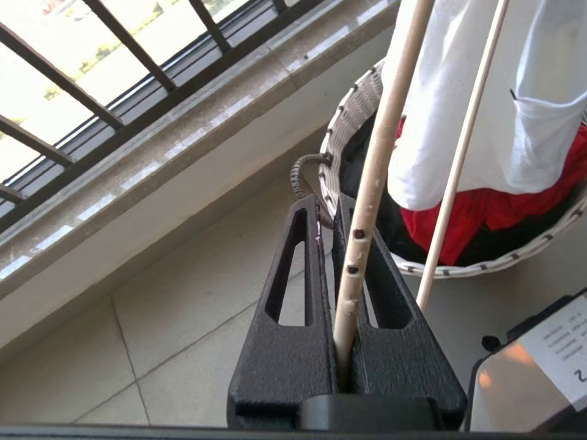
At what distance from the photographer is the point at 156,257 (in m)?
1.038

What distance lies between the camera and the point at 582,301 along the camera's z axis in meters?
0.506

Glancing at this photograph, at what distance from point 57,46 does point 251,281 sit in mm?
604

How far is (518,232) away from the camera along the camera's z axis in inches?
20.04

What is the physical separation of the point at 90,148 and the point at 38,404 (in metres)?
0.706

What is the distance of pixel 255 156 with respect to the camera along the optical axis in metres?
0.909

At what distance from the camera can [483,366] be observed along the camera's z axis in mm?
520

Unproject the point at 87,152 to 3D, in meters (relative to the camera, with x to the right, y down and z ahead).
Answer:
(-0.408, -0.133, 0.782)

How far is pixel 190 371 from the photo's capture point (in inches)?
36.18

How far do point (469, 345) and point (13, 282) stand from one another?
958 millimetres

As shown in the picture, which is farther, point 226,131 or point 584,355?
point 226,131

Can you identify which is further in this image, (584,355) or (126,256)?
(126,256)

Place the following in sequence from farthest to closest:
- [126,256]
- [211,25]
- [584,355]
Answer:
[126,256], [211,25], [584,355]

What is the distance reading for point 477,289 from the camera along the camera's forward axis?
2.630ft

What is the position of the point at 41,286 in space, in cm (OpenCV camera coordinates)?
(-58.1, 15.3, 90.5)

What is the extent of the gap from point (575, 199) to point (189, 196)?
72.1cm

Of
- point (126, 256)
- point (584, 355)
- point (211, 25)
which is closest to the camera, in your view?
point (584, 355)

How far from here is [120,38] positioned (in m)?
0.661

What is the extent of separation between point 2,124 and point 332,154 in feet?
1.902

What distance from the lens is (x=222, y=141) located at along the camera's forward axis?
2.652 ft

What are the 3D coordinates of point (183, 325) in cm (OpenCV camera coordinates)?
(-27.0, 25.9, 96.7)

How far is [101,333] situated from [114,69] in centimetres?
66.8

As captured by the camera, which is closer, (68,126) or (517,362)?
(517,362)
